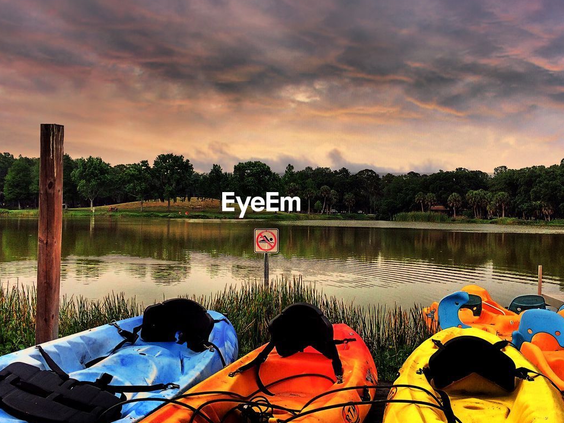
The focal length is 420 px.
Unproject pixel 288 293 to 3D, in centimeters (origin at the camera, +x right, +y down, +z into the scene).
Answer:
(13, 146, 758)

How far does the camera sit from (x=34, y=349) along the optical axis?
372cm

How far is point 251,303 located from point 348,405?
412cm

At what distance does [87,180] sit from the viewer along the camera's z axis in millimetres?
68238

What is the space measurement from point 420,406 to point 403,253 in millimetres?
19499

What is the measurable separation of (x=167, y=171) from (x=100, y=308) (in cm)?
7320

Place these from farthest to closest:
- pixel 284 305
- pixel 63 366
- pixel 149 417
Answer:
pixel 284 305
pixel 63 366
pixel 149 417

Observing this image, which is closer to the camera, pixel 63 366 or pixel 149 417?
pixel 149 417

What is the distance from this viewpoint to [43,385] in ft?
10.2

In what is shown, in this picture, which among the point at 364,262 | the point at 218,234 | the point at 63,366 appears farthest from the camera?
the point at 218,234

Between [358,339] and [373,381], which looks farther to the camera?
[358,339]

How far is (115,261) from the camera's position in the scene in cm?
1745

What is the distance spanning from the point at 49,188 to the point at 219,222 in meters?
47.8

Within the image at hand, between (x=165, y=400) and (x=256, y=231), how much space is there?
408 cm

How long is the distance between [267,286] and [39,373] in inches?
161

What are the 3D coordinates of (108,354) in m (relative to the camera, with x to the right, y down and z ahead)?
(-1.70, 1.41, 4.33)

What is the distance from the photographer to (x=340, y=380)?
3329mm

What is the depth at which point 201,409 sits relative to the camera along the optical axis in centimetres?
282

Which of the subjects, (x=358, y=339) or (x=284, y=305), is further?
(x=284, y=305)

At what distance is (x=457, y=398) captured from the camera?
323cm

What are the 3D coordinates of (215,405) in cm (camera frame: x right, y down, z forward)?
(-44, 130, 291)

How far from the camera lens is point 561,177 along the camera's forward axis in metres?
64.4

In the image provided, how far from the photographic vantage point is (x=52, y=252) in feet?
14.8
